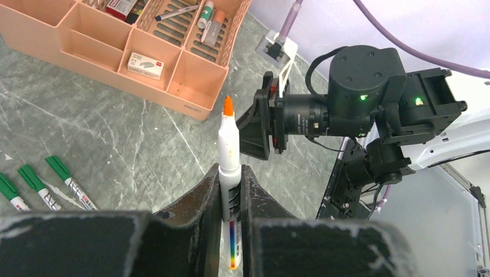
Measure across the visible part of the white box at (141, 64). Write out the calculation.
Actual size ≈ 5.4 cm
Endpoints: (129, 60), (161, 71)
Size in the image = √((161 - 129)² + (71 - 60)²) = 34 px
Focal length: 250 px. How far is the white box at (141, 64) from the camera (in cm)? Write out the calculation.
Distance = focal length · actual size / size in the image = 250 · 5.4 / 34 = 39.7 cm
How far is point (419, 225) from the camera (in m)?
0.629
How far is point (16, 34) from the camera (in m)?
0.353
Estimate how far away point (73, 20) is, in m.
0.367
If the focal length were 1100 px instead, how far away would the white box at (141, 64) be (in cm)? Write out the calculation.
Distance = focal length · actual size / size in the image = 1100 · 5.4 / 34 = 174.7 cm
